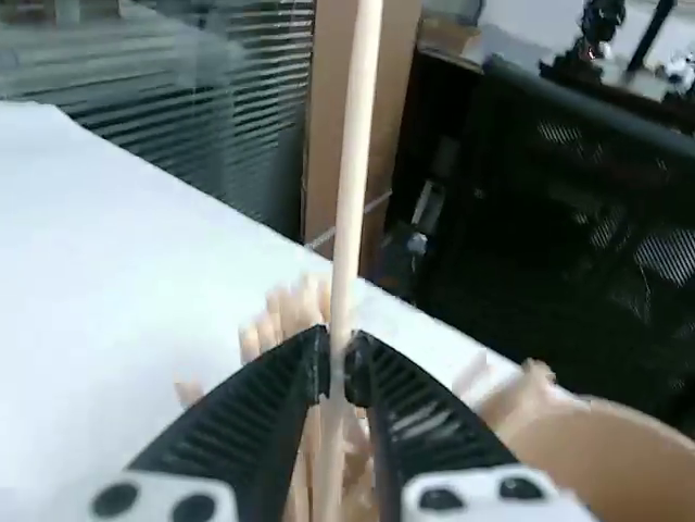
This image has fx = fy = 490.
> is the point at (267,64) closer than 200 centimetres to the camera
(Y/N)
Y
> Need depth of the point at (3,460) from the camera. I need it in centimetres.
Approximately 27.0 centimetres.
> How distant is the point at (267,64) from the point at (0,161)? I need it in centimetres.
Close to 62.4 centimetres.
